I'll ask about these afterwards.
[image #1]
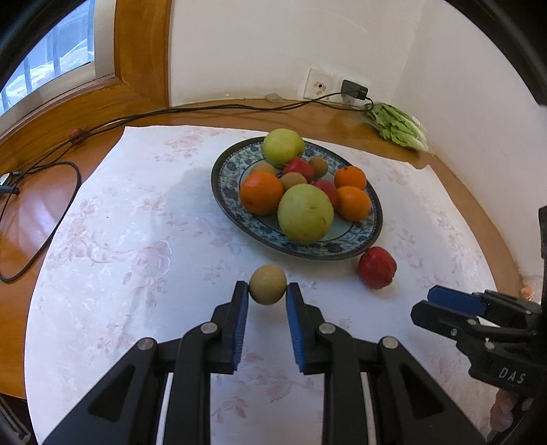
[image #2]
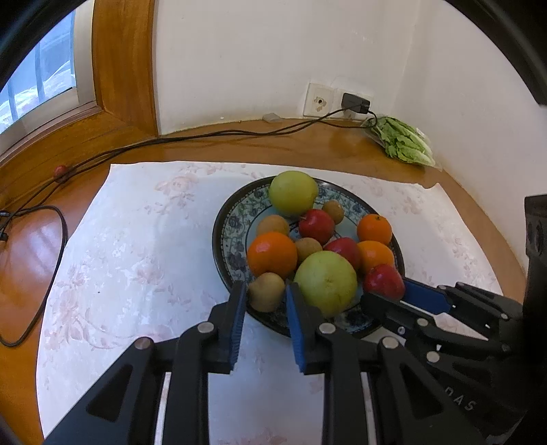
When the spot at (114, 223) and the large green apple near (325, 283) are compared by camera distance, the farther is the spot at (114, 223).
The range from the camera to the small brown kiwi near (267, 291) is 11.8 centimetres.
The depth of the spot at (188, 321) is 13.0 centimetres.
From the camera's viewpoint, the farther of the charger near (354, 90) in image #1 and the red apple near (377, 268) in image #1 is the charger.
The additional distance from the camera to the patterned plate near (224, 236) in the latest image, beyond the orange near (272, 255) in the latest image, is 3.2 centimetres.
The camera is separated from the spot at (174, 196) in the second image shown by 20.7 centimetres.
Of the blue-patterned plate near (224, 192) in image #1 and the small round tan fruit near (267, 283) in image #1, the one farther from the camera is the blue-patterned plate.
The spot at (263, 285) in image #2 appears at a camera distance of 11.9 centimetres.
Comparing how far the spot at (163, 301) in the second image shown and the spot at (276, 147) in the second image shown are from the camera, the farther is the spot at (276, 147) in the second image shown.
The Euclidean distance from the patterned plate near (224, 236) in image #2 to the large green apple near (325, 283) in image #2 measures 8.8 centimetres.
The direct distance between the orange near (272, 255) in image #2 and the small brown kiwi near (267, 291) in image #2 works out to 2.5 centimetres.
